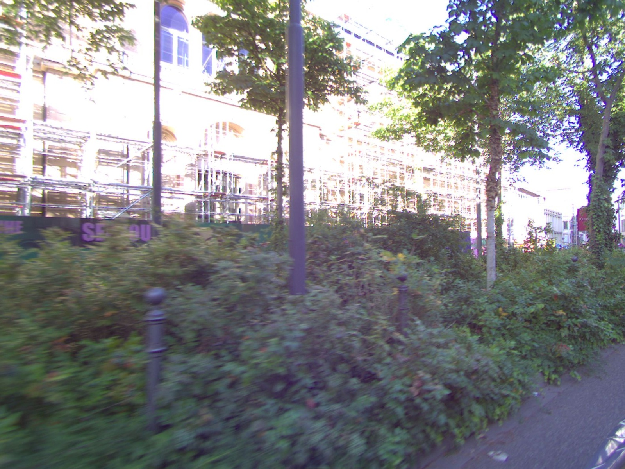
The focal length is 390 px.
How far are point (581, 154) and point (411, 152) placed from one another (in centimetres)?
2546

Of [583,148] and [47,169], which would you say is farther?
[47,169]

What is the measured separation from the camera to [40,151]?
15.3 metres

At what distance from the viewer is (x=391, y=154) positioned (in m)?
29.2

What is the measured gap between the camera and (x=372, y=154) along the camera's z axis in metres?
29.9

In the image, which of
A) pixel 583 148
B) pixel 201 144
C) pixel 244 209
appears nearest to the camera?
pixel 583 148

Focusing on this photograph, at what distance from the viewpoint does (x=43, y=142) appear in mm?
17769

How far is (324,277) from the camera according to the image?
487 cm

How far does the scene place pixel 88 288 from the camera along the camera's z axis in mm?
3694

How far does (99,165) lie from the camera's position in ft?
57.9

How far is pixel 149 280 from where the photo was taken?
11.5 ft

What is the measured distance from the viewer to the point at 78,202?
17753 millimetres

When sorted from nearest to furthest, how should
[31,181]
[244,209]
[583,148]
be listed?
[583,148]
[31,181]
[244,209]

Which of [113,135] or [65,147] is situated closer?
[113,135]

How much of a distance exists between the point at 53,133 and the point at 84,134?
119 centimetres

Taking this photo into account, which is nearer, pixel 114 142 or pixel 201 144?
pixel 114 142

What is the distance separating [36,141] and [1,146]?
4.18 ft

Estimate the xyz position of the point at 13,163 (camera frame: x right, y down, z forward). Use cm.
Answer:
(-1302, -297, 1716)

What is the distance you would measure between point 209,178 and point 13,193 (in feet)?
27.1

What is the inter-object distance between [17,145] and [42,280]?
1798cm

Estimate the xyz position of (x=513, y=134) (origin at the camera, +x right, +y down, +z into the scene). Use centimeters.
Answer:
(855, -408, 1625)

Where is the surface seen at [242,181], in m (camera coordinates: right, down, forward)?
(-4.30, -3.11, 23.92)

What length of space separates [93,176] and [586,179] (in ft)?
59.1
